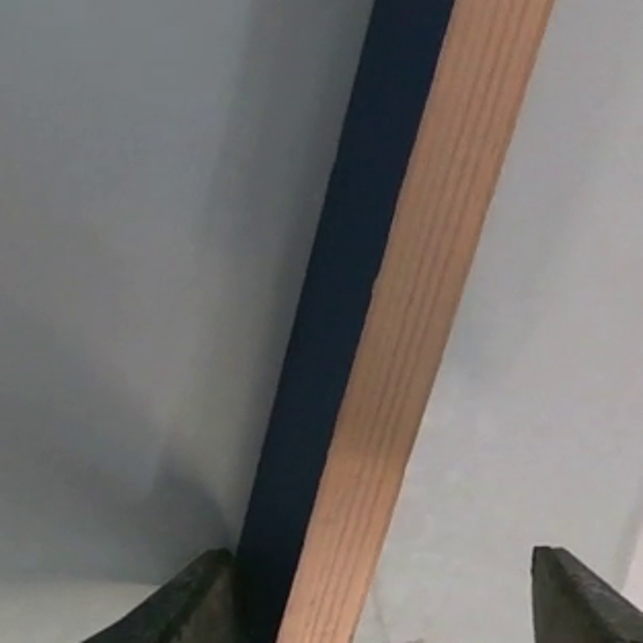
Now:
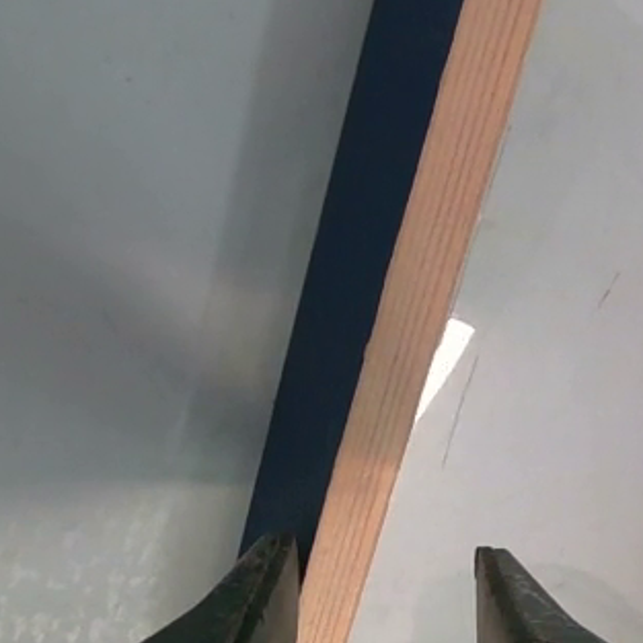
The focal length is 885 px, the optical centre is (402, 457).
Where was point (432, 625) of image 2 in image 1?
hidden
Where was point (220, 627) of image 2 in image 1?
on the gripper
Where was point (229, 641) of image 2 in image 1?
on the gripper
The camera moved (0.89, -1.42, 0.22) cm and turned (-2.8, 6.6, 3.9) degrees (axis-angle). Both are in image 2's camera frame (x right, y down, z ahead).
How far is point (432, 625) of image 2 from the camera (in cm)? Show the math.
Same point in image 1: hidden, so can't triangulate
Depth ≈ 21.6 cm
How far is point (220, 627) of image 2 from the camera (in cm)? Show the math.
Same point in image 1: it moves with the camera, so can't triangulate
Depth ≈ 10.3 cm
